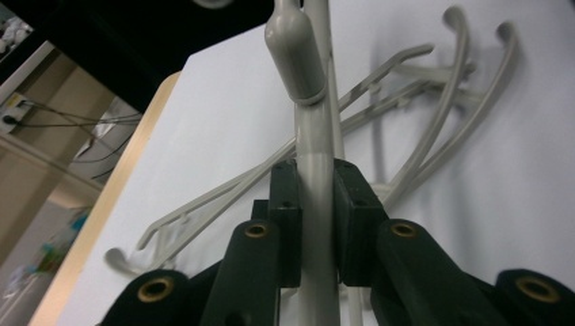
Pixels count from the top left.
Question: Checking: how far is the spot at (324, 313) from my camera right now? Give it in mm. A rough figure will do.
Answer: 79 millimetres

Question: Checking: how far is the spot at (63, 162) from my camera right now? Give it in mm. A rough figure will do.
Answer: 1391 millimetres

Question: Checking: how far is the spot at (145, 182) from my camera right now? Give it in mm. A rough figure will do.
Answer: 391 millimetres

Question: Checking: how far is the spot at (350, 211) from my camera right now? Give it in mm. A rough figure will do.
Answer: 75 millimetres

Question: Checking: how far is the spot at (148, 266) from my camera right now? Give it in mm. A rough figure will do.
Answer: 296 millimetres

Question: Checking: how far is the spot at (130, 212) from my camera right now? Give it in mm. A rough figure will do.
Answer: 369 millimetres

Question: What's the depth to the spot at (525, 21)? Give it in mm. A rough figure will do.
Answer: 252 millimetres

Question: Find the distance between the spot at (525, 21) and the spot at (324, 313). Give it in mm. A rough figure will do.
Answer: 307 millimetres

